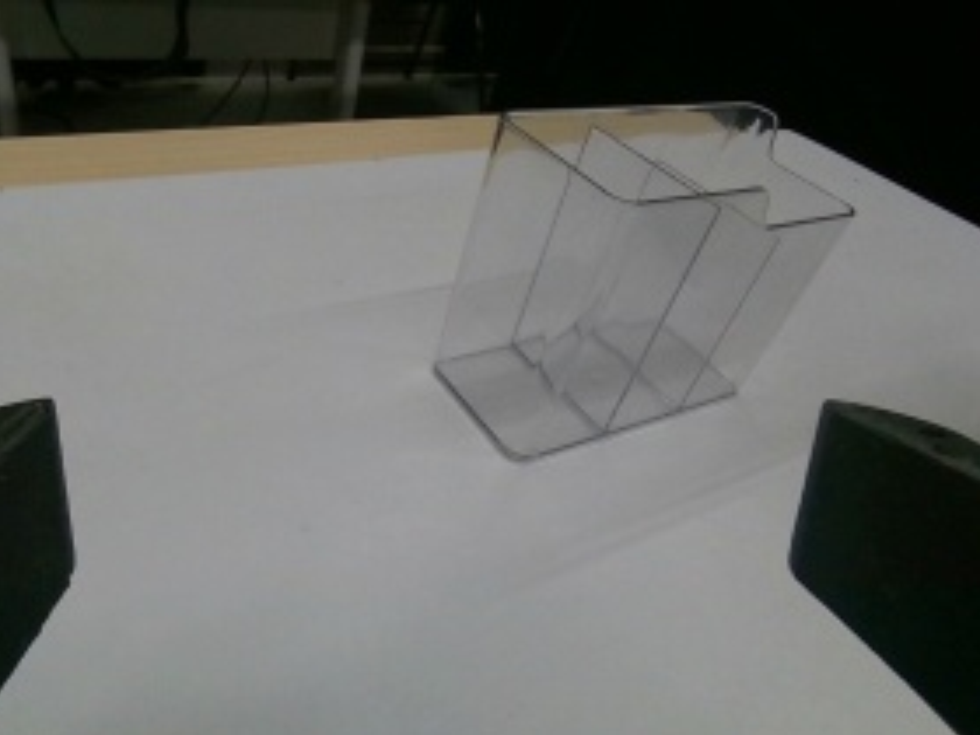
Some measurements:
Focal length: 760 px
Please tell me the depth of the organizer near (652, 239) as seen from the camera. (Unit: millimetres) 215 millimetres
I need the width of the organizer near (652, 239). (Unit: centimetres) 13.2 centimetres
